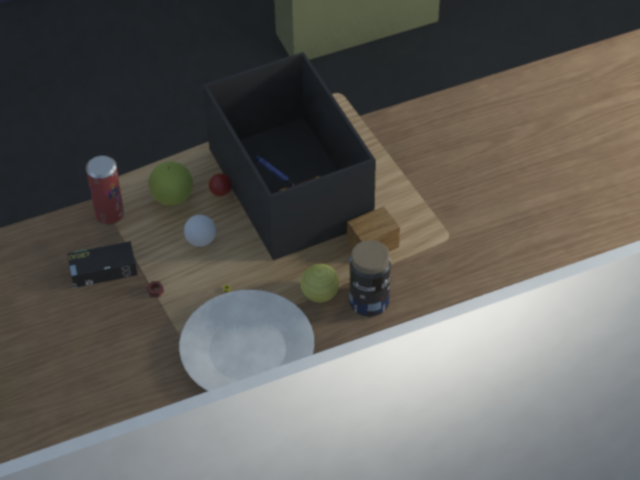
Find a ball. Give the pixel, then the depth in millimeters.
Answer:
(220,184), 2717 millimeters

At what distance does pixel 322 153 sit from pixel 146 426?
2.887 feet

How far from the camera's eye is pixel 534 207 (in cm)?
272.4

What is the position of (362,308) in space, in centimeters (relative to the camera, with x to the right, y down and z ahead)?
(7.3, 11.7, 254.9)

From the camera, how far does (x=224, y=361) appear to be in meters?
2.51

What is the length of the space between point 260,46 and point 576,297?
192.5 cm

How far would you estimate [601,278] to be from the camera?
2278 millimetres

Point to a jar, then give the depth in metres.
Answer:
(369, 278), 2.481 metres

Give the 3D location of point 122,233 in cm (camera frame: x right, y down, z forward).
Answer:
(-35.6, -1.2, 269.5)

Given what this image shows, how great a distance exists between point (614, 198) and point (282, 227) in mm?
624

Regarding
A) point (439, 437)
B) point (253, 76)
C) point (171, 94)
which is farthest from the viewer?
point (171, 94)

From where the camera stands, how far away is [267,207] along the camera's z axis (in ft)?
8.39

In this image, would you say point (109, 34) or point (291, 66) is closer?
point (291, 66)

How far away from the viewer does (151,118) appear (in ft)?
12.67

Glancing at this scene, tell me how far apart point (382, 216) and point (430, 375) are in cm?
43.8

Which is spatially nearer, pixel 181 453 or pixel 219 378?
pixel 181 453

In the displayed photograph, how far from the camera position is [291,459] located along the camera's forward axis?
2.30 m

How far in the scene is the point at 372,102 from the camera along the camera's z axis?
388.9cm

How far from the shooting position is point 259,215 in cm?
263.1
